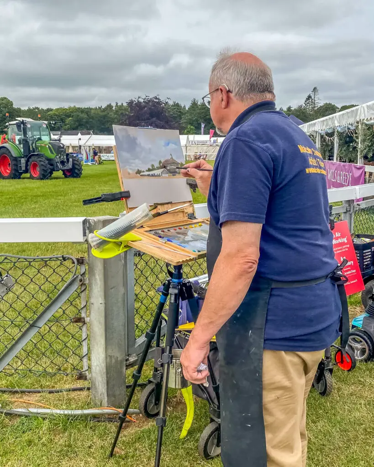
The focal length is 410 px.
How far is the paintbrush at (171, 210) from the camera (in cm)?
246.9
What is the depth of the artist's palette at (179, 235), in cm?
230.7
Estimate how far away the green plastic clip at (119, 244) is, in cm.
198.0
